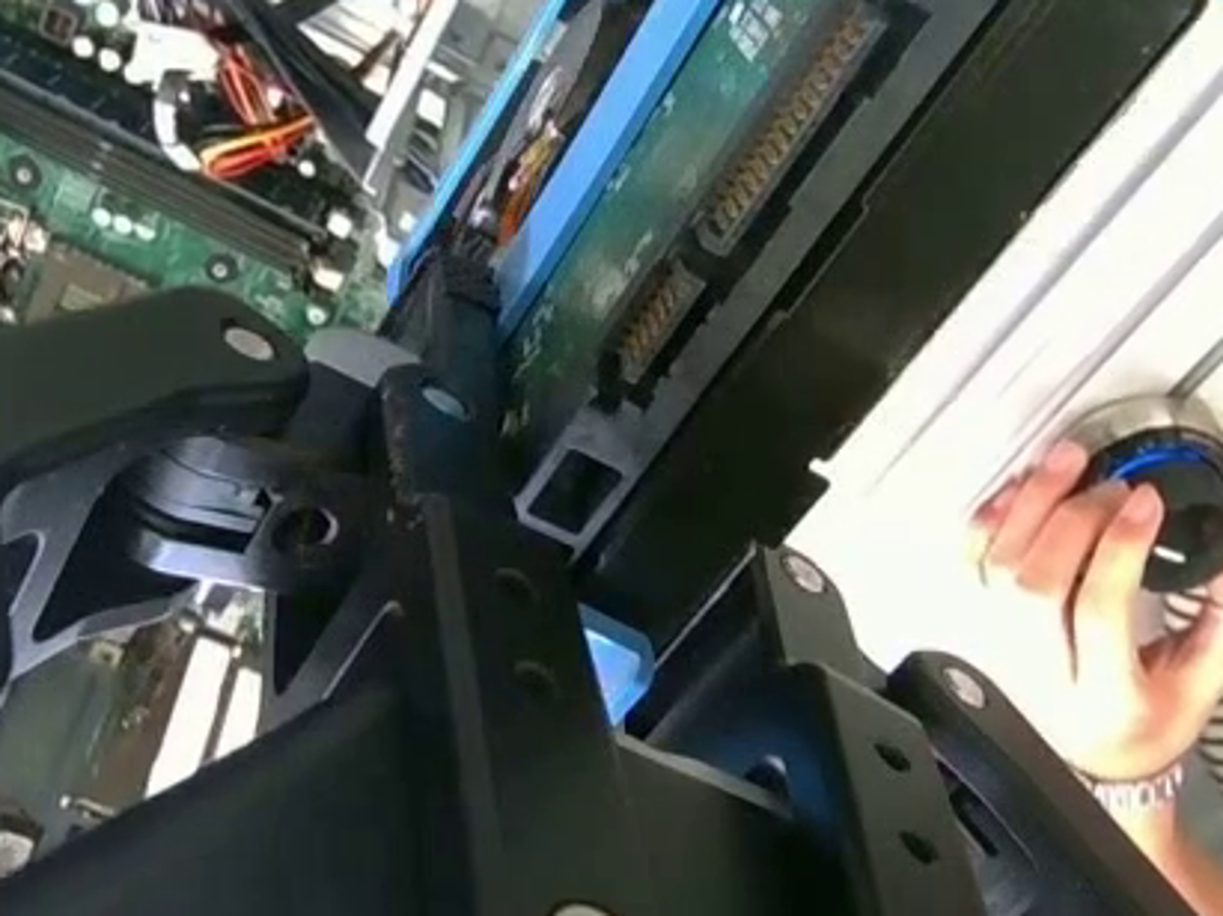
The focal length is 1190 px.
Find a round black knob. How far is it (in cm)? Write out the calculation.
Pixel: (1167, 447)
Edges: (1120, 404), (1221, 572)
Apparent span = √((1221 − 1120)² + (572 − 404)²) = 196 px
Real span ≈ 7.4 cm
Distance from the camera = focal length × real span / apparent span = 1190 × 7.4 / 196 = 44.9 cm
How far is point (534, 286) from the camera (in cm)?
15.1
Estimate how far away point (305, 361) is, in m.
0.11
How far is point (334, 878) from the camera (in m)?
0.07
